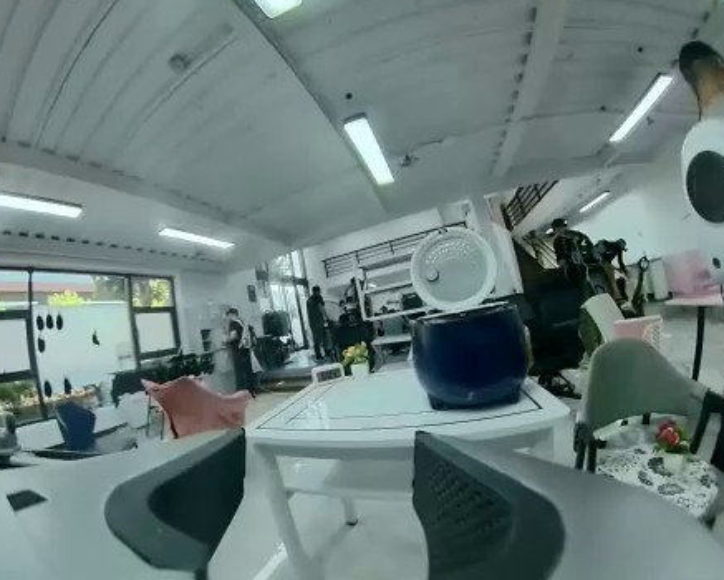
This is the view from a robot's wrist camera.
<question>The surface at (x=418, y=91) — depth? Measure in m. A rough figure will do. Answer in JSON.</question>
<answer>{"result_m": 2.0}</answer>
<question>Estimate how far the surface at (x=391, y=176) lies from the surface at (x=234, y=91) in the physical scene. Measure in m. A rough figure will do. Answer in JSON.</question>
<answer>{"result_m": 1.8}</answer>
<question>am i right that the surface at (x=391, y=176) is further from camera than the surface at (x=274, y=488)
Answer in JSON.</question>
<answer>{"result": true}</answer>
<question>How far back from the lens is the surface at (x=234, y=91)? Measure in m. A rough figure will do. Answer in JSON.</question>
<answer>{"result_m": 1.5}</answer>
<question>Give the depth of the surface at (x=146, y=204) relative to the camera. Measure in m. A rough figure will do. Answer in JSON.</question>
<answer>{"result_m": 2.2}</answer>
